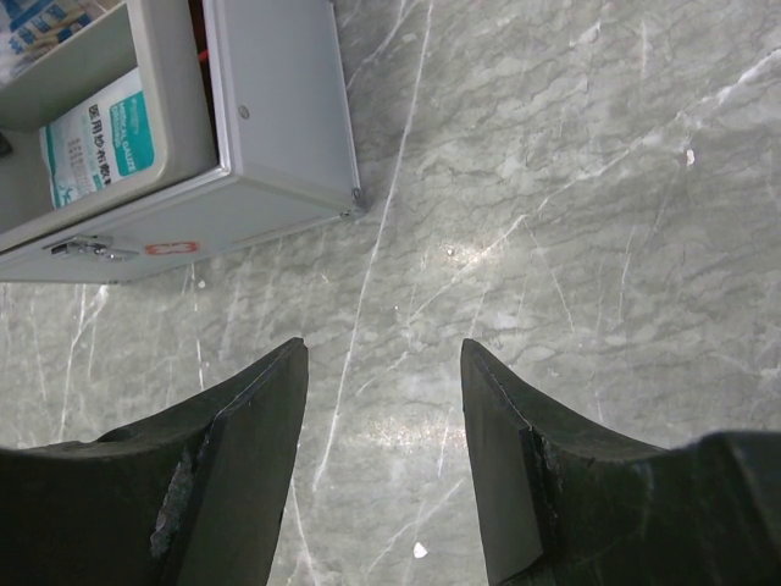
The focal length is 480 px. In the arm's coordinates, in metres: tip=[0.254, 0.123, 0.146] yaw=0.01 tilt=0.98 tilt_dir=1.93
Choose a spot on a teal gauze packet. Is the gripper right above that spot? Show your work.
Teal gauze packet: pixel (99, 145)
Going straight down, the gripper lands at: (502, 327)
Offset right in the image ~ -0.173 m
Offset up in the image ~ 0.095 m
Image right, in the arm's axes = (cos(yaw), sin(yaw)) = (cos(0.01), sin(0.01)) = (1.000, 0.010)
Image up, in the arm's axes = (-sin(yaw), cos(yaw)) = (-0.010, 1.000)
Move = offset right * image right + offset up * image up = -0.173 * (1.000, 0.010) + 0.095 * (-0.010, 1.000) = (-0.174, 0.093) m
Target = tip + move = (0.254, 0.123) + (-0.174, 0.093) = (0.080, 0.216) m
Distance to move = sqrt((-0.174)**2 + 0.093**2) = 0.197 m
Lined up (within 0.02 m)? 0.197 >= 0.02, so no
